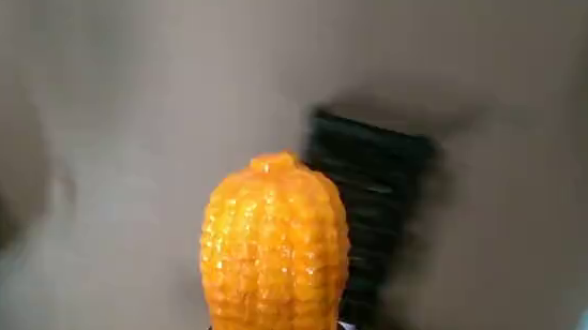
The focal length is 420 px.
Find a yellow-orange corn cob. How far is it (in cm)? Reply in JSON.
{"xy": [274, 229], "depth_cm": 10.8}
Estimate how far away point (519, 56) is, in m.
0.386
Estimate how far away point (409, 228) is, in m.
0.443
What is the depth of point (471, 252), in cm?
44.5
